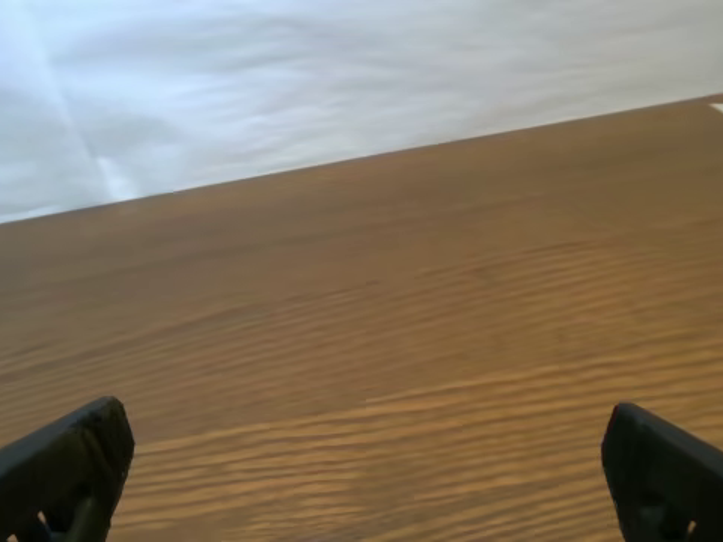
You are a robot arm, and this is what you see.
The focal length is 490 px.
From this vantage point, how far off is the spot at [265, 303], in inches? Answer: Roughly 15.8 inches.
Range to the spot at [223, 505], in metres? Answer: It's roughly 0.260 metres from the lens.
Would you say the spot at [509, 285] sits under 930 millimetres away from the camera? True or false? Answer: true
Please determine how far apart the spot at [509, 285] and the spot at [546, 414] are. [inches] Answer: 4.8 inches
